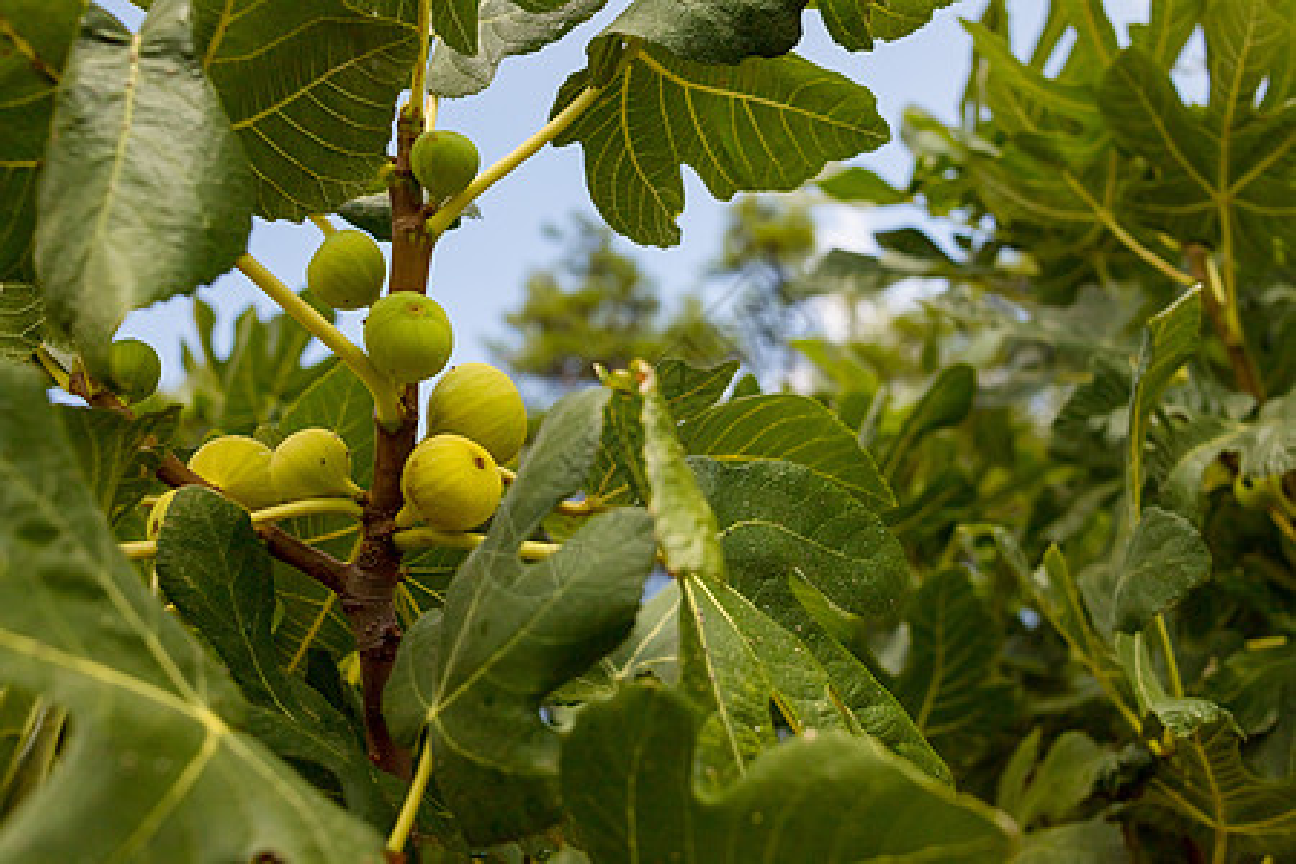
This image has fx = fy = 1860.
The distance separating the lobed leaf @ <709, 133> and the unripe fig @ <450, 485> is roughly 222 mm.
The distance between the lens and the leaf stem @ <329, 338> is 667 mm.
From the lens, the unripe fig @ <450, 485> is about 648 mm away.
